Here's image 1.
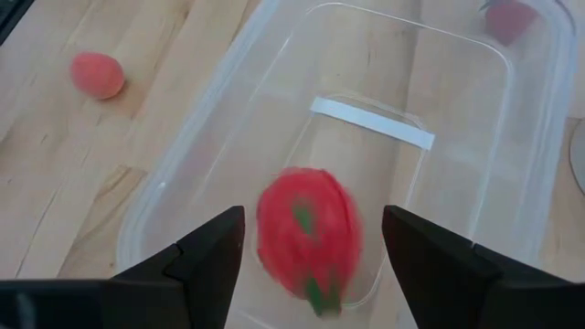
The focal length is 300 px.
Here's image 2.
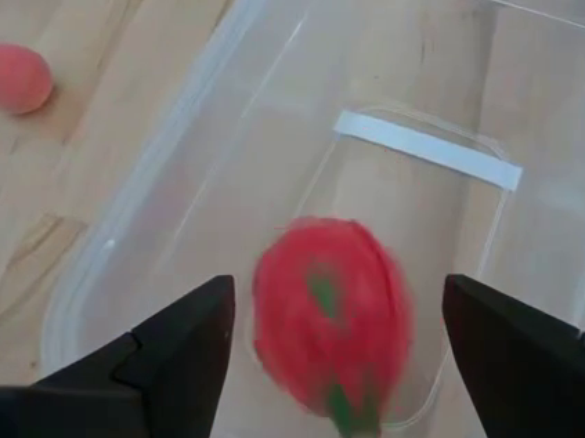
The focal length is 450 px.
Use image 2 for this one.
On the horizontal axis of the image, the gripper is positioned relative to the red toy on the right.
